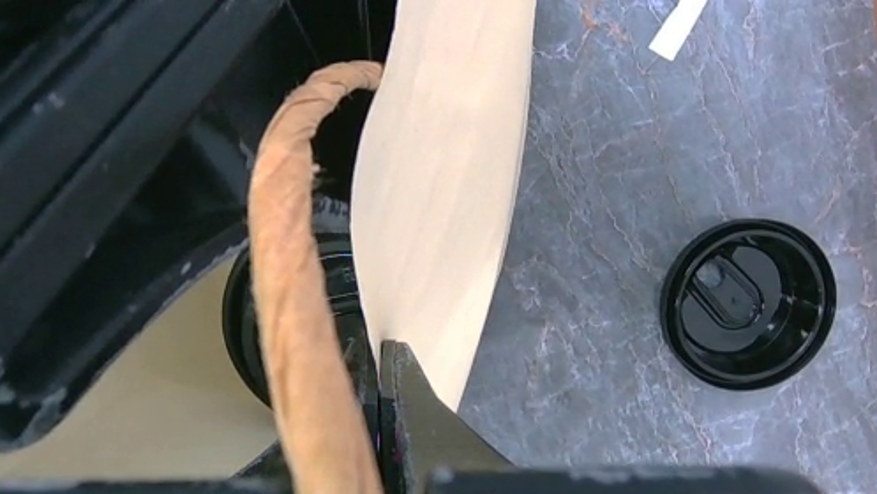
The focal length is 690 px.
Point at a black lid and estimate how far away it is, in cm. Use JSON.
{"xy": [750, 288], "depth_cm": 36.7}
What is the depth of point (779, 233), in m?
0.344
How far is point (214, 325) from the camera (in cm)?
37.1
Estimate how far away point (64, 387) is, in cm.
6.0
